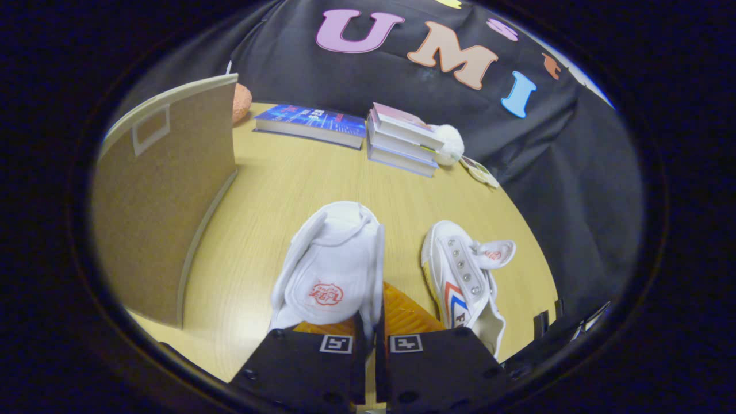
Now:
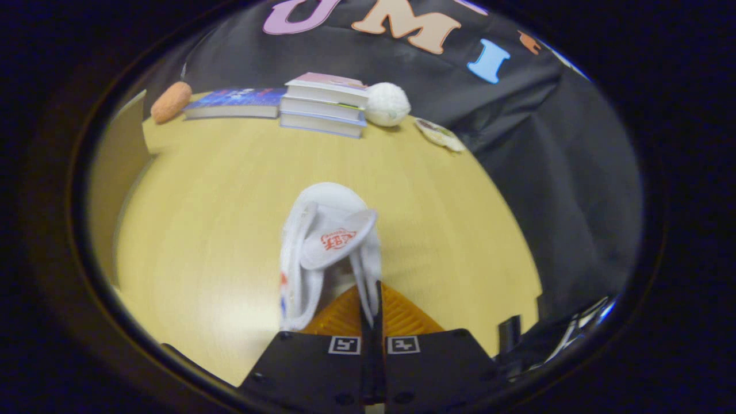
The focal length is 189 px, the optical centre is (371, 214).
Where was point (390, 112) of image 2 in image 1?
[452, 154]
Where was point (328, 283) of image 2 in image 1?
hidden
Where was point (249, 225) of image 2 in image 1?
[385, 252]
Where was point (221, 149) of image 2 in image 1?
[318, 174]
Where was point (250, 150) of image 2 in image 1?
[353, 180]
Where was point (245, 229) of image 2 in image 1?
[383, 256]
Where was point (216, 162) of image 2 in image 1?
[321, 187]
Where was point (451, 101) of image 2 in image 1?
[484, 137]
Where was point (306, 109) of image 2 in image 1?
[392, 146]
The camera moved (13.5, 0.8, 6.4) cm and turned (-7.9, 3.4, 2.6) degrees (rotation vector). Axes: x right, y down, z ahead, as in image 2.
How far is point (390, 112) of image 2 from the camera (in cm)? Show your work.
Match in image 1: (452, 154)
Lens distortion: too large to triangulate
Estimated depth: about 36.3 cm
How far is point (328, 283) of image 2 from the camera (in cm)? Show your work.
Match in image 1: hidden, so can't triangulate
Estimated depth: about 16.1 cm
